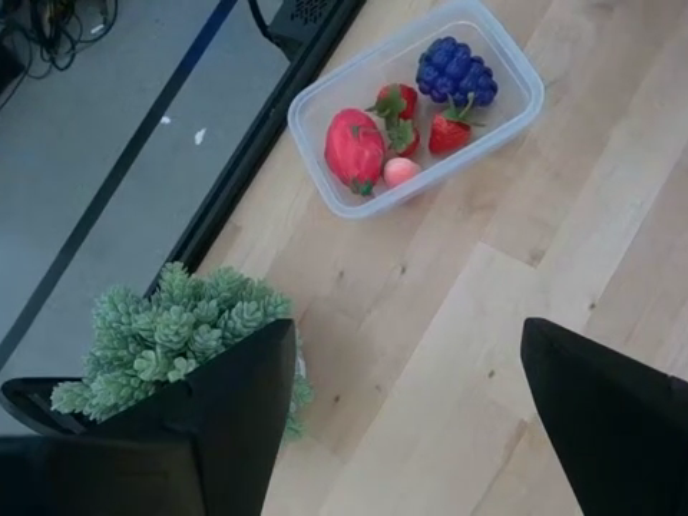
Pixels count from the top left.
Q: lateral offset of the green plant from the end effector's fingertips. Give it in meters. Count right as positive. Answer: -0.122
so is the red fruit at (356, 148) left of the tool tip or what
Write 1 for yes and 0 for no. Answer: 1
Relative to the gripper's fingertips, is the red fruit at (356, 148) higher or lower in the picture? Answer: higher
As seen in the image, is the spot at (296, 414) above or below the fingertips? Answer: below
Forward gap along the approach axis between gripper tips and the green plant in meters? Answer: 0.126
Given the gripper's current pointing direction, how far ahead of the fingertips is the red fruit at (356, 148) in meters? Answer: 0.262
